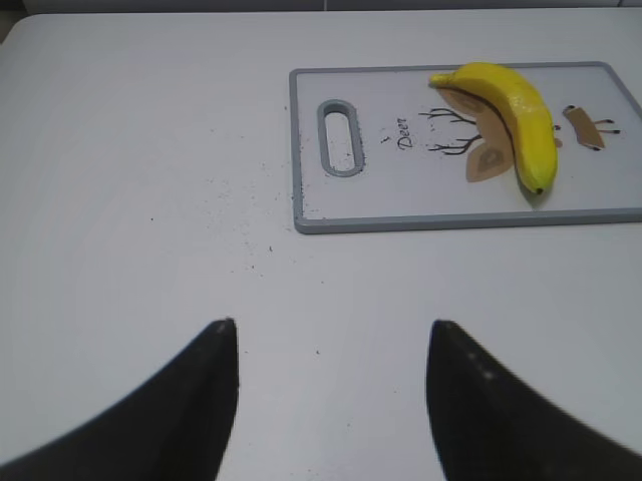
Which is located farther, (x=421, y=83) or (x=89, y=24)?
(x=89, y=24)

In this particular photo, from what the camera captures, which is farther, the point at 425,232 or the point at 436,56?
the point at 436,56

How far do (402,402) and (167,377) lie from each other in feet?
0.897

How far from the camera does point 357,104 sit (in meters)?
0.525

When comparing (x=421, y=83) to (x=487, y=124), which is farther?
(x=421, y=83)

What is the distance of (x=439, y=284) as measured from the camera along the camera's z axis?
39.0cm

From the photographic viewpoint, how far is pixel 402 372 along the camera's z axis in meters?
0.347

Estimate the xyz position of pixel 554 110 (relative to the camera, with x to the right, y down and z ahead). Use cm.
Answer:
(23.7, -11.9, 51.0)

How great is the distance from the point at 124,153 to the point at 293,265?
21.8 cm

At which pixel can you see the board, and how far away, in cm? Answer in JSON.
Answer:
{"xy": [301, 215], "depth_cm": 42.8}

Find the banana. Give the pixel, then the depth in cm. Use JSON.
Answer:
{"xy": [516, 119], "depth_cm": 45.8}

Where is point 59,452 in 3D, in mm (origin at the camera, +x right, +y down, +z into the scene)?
(-35, 30, 67)

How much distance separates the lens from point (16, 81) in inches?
22.36

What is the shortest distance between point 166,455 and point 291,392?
0.279 metres

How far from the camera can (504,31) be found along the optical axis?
60.6 centimetres

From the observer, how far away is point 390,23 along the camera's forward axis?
624 millimetres

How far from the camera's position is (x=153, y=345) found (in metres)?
0.364

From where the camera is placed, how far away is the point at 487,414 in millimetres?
82

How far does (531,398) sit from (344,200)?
0.361m
